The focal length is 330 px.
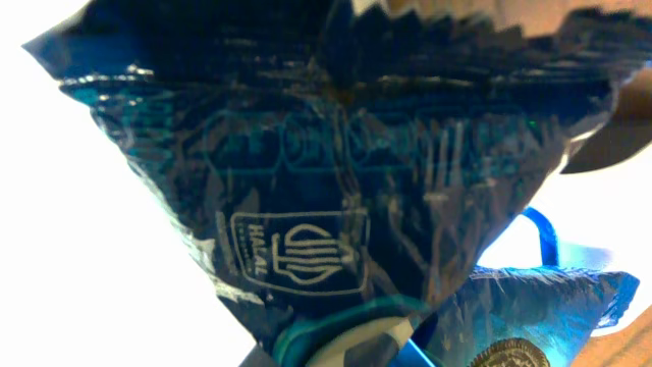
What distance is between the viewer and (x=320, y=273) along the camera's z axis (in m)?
0.061

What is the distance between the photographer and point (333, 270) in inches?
2.40

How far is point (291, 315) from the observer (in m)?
0.063
